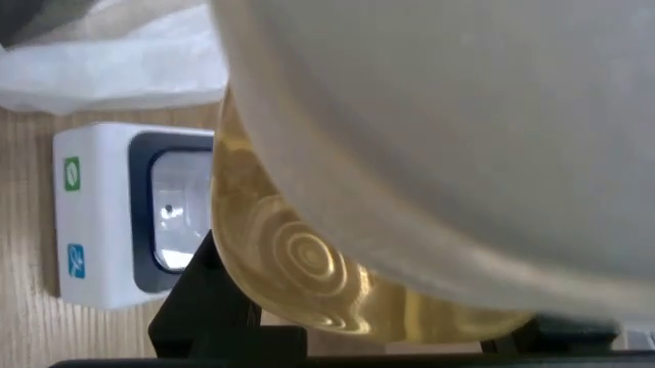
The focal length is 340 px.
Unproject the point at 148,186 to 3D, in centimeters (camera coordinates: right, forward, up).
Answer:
(-9.3, 17.3, -0.2)

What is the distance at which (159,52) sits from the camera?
17.7 cm

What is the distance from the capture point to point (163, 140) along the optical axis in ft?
0.589

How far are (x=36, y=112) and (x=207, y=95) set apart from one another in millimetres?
90

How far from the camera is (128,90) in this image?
16.5cm

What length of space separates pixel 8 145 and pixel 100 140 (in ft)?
0.183

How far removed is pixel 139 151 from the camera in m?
0.170

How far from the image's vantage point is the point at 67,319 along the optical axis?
0.189 m

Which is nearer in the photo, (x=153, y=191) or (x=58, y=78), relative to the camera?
(x=58, y=78)

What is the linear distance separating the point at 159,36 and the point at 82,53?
4.2 centimetres

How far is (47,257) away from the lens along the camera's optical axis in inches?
7.20

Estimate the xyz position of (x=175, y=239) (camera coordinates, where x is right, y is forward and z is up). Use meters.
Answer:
(-0.084, 0.183, -0.031)

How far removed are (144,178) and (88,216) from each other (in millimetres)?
32

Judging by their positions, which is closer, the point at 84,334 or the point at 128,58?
the point at 128,58

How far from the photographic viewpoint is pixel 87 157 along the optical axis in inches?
6.50

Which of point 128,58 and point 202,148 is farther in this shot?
point 202,148

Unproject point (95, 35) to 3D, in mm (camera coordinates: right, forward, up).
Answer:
(-142, 202, 90)

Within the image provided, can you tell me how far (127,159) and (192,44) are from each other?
7.7cm

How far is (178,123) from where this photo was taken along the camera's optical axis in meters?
0.245

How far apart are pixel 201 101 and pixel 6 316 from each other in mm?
154

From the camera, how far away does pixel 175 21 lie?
0.188 meters
